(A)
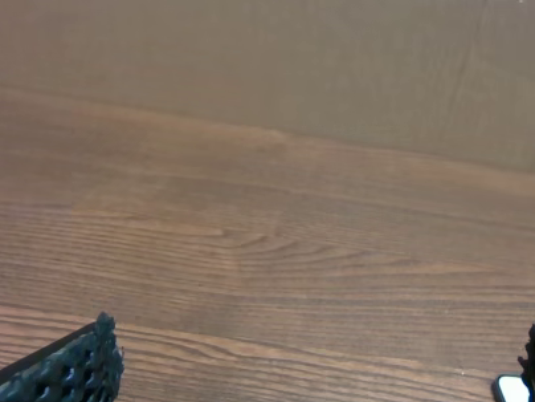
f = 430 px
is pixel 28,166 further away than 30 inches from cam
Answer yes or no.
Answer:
No
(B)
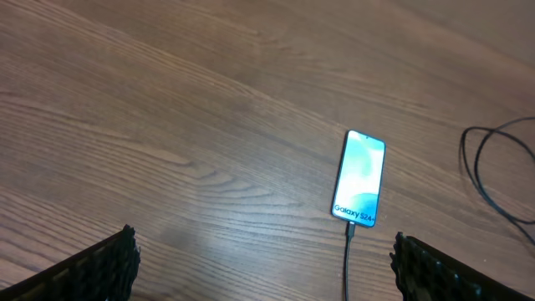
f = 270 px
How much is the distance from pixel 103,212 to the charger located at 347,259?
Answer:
Approximately 14.0 inches
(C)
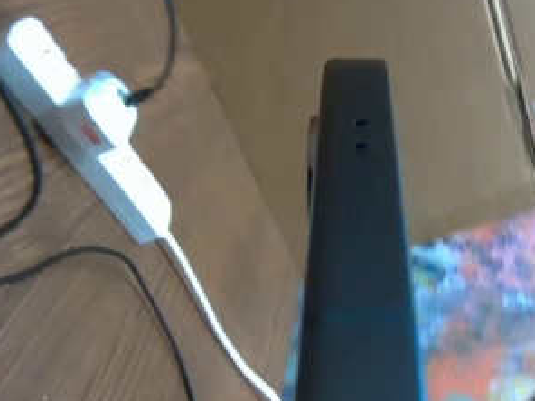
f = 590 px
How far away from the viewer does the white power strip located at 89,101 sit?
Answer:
Approximately 18.7 inches
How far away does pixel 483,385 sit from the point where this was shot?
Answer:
Approximately 43.2 inches
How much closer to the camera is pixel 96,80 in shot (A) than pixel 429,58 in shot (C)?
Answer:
9.3 inches
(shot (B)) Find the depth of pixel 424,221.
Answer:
Approximately 18.3 inches
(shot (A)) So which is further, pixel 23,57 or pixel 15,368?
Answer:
Pixel 23,57
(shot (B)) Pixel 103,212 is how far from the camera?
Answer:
Approximately 14.3 inches
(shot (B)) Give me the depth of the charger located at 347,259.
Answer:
Approximately 16.2 inches
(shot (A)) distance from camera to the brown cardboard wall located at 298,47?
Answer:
Approximately 22.2 inches
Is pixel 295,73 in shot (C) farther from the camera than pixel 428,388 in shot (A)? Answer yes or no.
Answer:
Yes
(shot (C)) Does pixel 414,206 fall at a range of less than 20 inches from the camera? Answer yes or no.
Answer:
No
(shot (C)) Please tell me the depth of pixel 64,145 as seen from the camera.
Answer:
Approximately 19.7 inches
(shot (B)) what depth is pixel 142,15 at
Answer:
Approximately 18.7 inches
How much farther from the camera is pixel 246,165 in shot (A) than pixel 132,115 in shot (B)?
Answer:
4.3 inches
